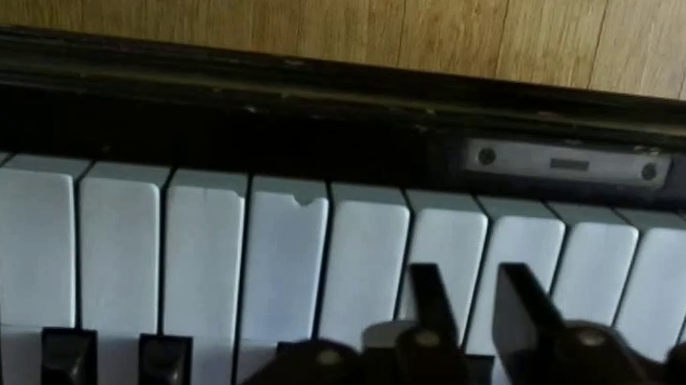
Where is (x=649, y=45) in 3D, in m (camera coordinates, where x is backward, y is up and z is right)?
(-0.931, 0.196, 0.409)

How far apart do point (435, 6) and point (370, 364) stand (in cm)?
81.8

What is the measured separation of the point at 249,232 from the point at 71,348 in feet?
0.20

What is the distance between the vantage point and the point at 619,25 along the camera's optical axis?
91.9 centimetres

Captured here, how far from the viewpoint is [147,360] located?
0.653ft

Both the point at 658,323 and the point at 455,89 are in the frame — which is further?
the point at 455,89

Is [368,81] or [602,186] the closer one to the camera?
[602,186]

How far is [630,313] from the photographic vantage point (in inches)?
8.41

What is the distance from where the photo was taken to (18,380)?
0.661 feet

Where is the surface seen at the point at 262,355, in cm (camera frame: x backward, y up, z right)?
(-20.7, -5.0, -2.5)

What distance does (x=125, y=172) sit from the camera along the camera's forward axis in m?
0.19

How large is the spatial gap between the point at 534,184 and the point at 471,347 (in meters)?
0.06

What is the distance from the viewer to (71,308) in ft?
0.64

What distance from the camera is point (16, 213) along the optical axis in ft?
0.61

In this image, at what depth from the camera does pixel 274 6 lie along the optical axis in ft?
2.86

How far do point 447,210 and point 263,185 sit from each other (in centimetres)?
5.3

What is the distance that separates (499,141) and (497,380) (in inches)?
3.01

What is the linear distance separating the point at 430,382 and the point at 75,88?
0.471ft

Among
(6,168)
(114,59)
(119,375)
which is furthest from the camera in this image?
(114,59)

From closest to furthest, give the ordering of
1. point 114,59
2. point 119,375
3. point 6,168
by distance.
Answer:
point 6,168 → point 119,375 → point 114,59

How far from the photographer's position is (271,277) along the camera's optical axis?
0.20m

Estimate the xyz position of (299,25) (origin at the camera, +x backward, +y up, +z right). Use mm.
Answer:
(-881, 211, -56)

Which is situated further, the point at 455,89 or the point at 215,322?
the point at 455,89
